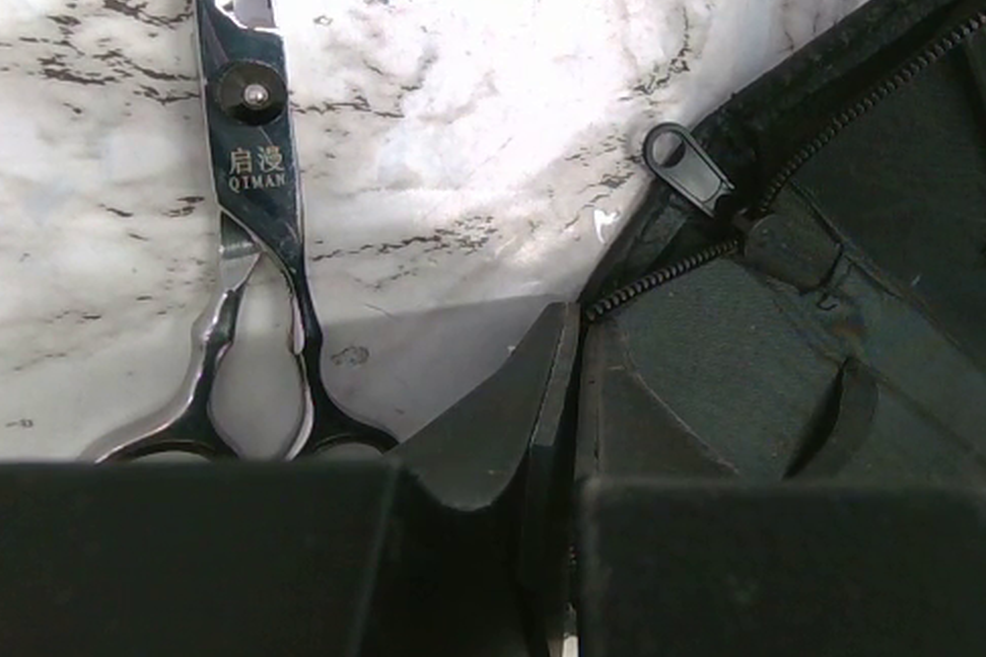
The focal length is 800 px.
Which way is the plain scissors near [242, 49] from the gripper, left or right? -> left
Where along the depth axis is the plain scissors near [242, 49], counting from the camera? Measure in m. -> approx. 0.105 m
